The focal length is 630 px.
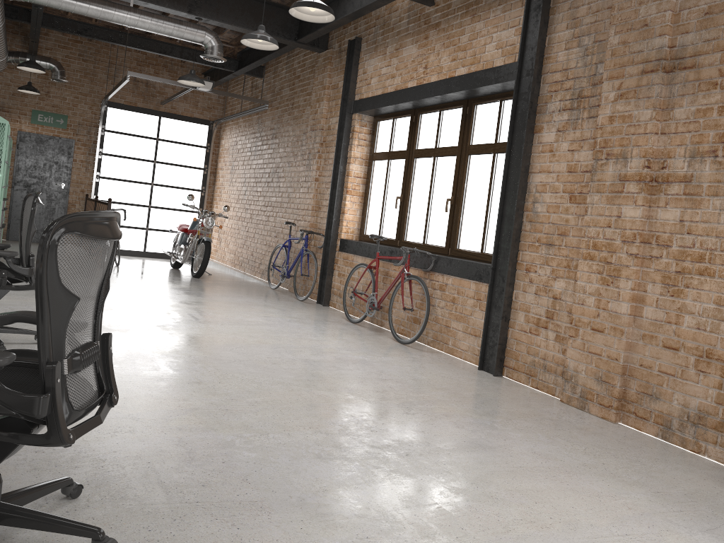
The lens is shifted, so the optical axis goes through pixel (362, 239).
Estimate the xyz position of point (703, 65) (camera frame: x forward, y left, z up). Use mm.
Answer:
(4001, -2180, 1114)

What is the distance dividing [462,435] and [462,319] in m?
2.31

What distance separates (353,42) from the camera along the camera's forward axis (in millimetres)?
8279

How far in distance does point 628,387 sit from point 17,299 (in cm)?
550

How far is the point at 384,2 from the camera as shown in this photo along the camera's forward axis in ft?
22.5

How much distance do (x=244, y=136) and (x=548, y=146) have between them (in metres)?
8.09

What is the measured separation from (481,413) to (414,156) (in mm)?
3836

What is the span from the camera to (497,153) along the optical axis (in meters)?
6.07

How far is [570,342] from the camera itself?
466 centimetres

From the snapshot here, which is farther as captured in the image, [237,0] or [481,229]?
[237,0]

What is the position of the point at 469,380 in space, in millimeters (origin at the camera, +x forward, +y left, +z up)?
(5038, -862, -1128)

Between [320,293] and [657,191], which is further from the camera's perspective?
[320,293]

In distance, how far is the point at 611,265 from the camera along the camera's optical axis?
439cm

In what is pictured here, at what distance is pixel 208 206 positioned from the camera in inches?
542

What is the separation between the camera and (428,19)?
6.85 meters

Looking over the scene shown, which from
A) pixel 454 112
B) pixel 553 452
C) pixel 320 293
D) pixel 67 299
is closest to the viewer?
pixel 67 299

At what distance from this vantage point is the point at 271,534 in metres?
2.23

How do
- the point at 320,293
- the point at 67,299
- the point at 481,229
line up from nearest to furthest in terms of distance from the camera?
the point at 67,299, the point at 481,229, the point at 320,293

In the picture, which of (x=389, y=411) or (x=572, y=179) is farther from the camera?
(x=572, y=179)

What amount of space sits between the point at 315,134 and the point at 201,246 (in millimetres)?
2734

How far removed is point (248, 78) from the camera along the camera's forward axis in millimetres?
12304

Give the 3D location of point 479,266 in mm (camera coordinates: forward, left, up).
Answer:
(5708, -1067, -247)

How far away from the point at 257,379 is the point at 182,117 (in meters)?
10.2
